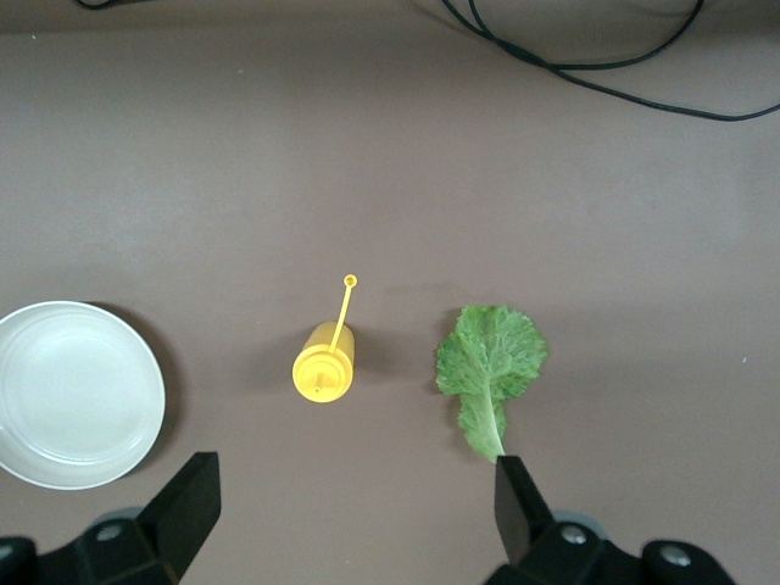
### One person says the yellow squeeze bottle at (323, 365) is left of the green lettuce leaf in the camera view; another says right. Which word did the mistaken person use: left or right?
Right.

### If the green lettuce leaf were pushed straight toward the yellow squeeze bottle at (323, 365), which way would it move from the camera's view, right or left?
Left.

